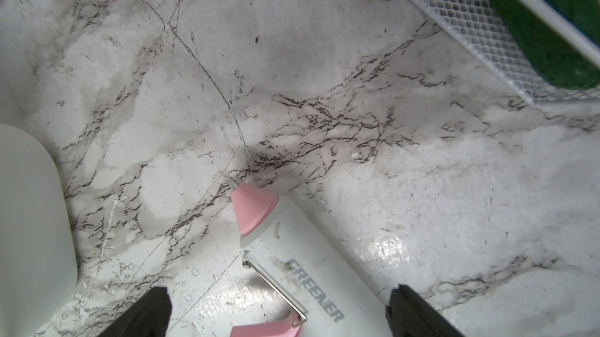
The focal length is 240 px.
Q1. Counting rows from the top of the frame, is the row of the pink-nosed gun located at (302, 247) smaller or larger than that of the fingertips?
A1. smaller

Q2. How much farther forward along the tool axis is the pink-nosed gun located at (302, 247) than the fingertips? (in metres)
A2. 0.041

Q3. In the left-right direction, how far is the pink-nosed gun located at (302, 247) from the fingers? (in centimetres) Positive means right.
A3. 1.2

